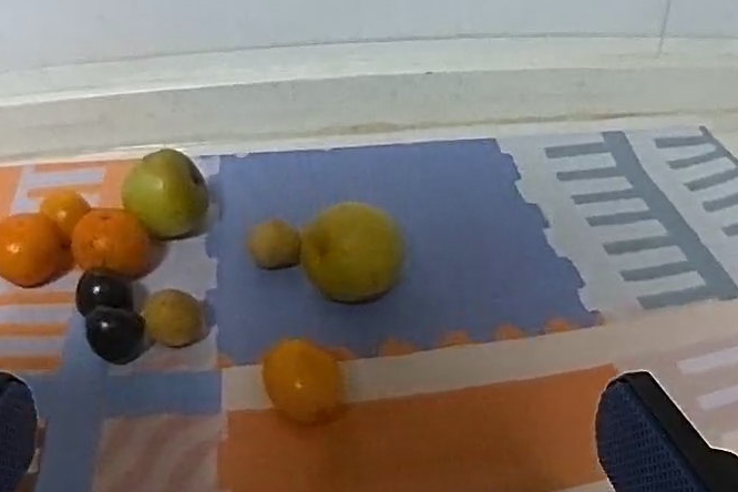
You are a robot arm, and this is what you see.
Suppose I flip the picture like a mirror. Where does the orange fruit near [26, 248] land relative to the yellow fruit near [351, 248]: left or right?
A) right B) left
A)
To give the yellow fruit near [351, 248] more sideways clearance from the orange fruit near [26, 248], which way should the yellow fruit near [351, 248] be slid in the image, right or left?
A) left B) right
B)
